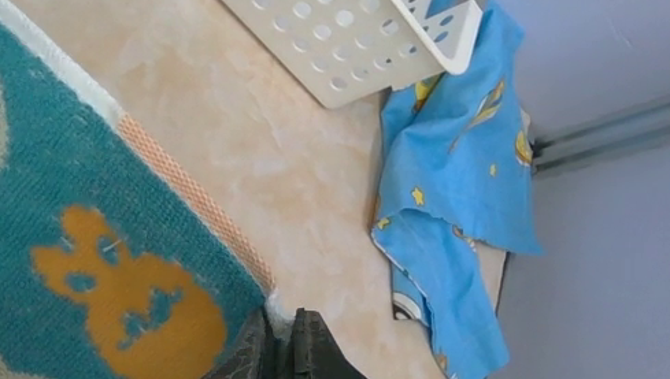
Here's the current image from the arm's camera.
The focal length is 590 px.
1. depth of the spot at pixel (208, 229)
Approx. 168 mm
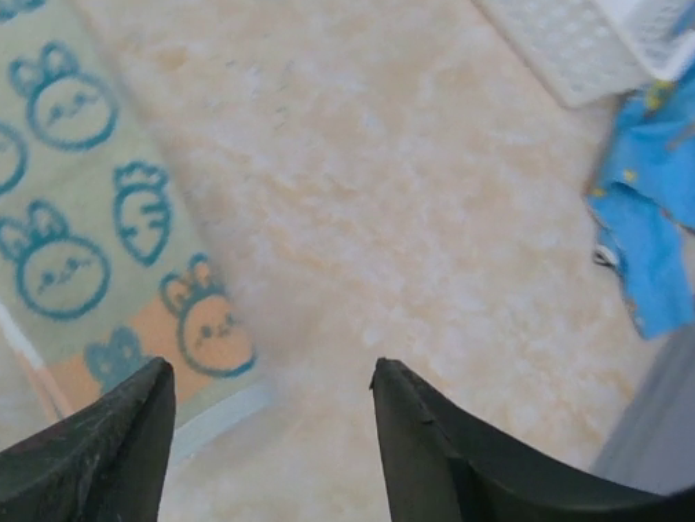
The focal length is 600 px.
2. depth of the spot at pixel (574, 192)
Approx. 494 mm
